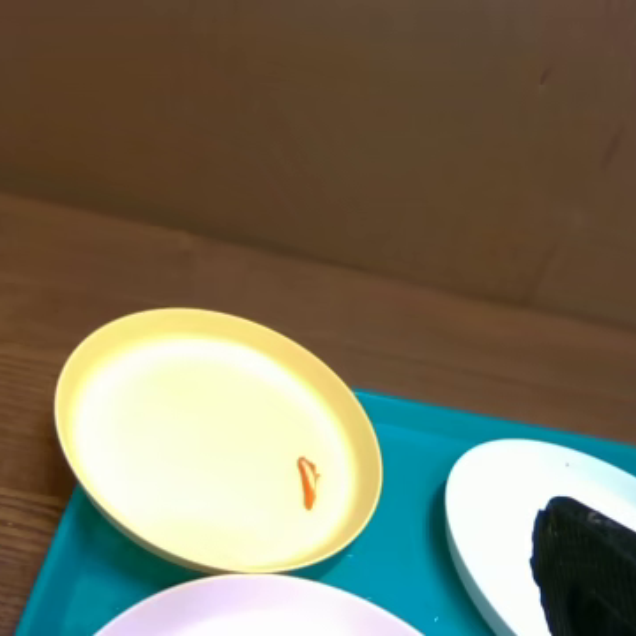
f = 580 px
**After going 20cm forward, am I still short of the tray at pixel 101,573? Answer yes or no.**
no

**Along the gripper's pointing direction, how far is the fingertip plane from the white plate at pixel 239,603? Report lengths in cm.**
9.4cm.

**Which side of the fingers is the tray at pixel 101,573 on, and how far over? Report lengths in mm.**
I'd say 70mm left.

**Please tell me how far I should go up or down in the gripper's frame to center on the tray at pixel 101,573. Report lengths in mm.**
Go 144mm down.

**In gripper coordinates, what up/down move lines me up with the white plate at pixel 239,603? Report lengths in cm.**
It's 14.2cm down in the gripper's frame.

